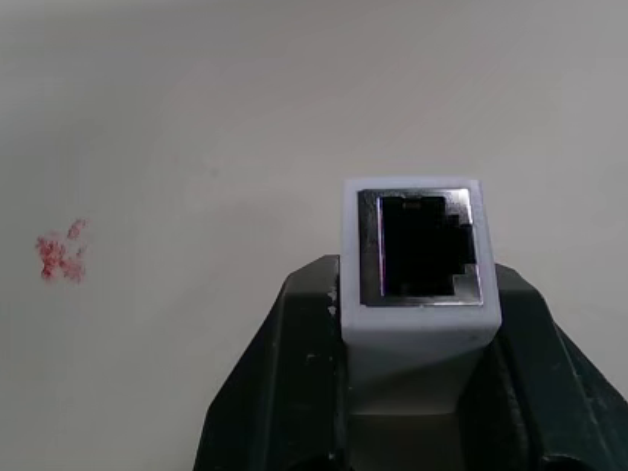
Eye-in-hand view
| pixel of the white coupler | (416, 265) |
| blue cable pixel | Not visible |
